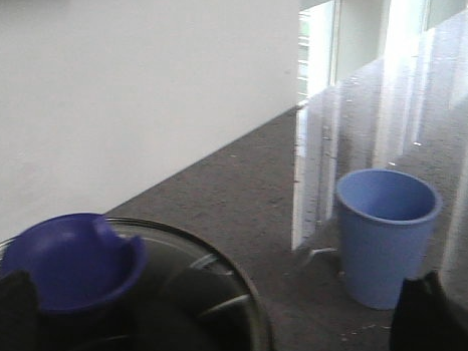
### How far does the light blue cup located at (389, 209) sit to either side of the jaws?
Right by 15.7 cm.

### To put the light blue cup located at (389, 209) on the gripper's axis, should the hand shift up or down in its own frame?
Down.

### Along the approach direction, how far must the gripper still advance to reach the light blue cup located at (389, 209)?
30.3 cm.

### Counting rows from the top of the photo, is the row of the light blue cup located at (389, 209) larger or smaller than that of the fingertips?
Smaller.

